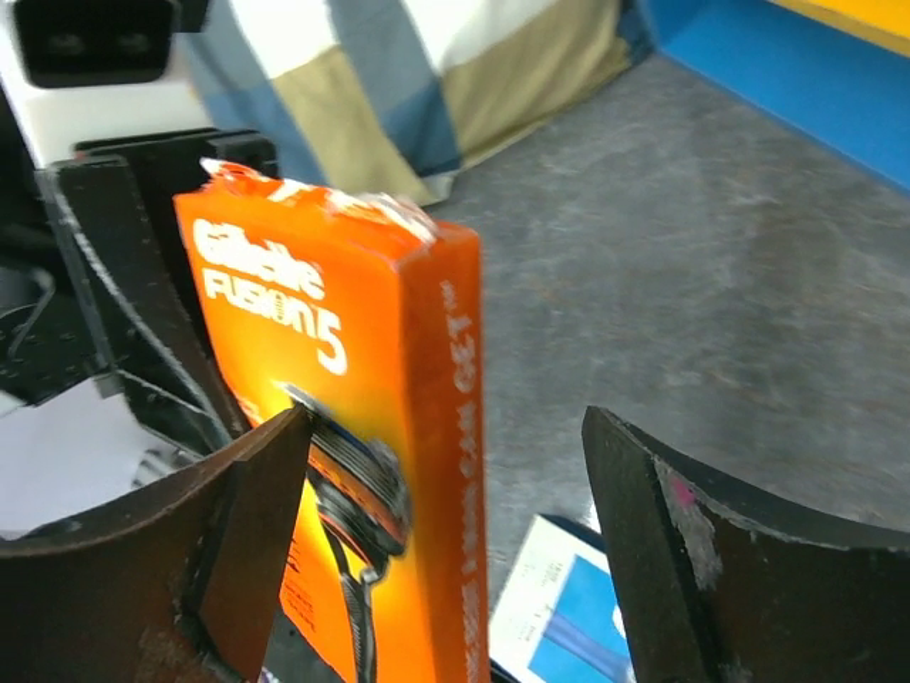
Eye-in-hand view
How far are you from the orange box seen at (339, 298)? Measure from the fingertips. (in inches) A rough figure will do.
2
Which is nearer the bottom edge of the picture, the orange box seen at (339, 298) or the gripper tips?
the gripper tips
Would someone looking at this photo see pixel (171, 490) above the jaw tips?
no
